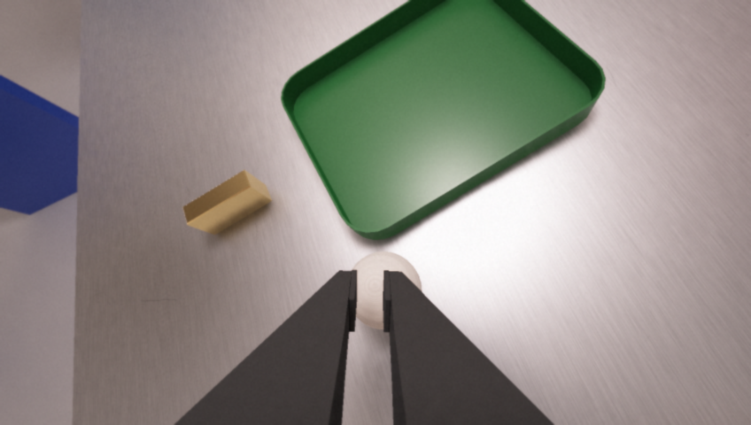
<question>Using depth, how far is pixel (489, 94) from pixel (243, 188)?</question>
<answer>about 0.182 m</answer>
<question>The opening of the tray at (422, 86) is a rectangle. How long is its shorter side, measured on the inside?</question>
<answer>about 0.147 m</answer>
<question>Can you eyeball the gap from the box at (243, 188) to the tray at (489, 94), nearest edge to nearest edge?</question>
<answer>about 0.043 m</answer>
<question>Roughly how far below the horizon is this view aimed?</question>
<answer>about 67 deg</answer>
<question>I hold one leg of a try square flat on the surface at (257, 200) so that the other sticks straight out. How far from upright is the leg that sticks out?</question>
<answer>about 90 deg</answer>
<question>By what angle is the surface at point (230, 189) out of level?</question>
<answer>about 0 deg</answer>
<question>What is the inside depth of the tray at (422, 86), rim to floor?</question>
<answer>about 0.018 m</answer>
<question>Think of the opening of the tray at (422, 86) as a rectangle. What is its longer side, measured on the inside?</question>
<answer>about 0.181 m</answer>
